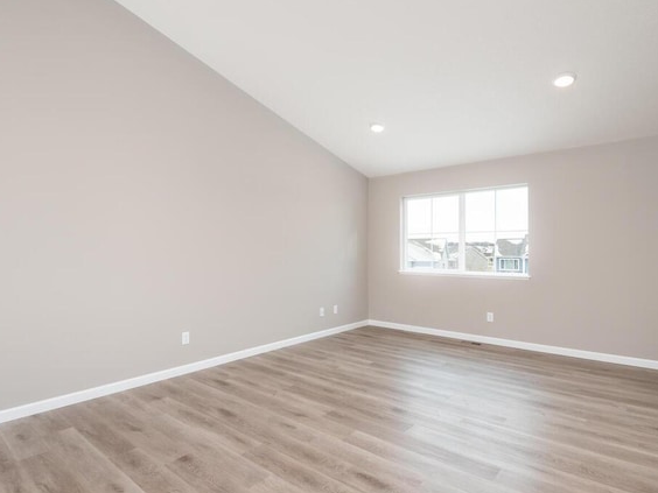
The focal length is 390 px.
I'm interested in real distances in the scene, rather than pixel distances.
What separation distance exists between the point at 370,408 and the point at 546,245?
3.02 meters

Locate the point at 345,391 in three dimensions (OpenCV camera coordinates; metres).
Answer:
(0.14, 1.24, 3.35)

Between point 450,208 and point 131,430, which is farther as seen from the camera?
point 450,208

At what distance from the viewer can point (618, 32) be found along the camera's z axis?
2772mm

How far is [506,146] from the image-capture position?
182 inches

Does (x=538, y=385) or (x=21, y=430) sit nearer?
(x=21, y=430)

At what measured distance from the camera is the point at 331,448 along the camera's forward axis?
237 centimetres

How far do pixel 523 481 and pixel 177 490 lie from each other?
1.76m

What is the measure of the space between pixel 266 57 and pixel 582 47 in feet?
8.56

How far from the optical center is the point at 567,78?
3.30 meters

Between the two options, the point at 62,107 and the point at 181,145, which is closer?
the point at 62,107

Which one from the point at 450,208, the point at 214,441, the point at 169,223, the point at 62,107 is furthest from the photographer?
the point at 450,208

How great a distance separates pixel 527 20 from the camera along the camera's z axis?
9.17 ft

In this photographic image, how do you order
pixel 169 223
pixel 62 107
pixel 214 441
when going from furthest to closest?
pixel 169 223 → pixel 62 107 → pixel 214 441

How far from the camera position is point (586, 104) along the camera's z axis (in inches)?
143

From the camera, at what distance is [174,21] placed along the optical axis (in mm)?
3451

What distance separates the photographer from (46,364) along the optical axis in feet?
9.57

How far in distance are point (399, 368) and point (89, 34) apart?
4072 millimetres

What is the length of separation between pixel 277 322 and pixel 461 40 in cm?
346

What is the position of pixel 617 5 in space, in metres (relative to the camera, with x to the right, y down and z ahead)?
(1.85, -1.55, 2.57)

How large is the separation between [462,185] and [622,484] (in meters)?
3.82

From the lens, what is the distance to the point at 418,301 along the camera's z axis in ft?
18.6

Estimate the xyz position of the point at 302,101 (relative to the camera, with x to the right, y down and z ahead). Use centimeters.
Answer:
(-30, -161, 436)
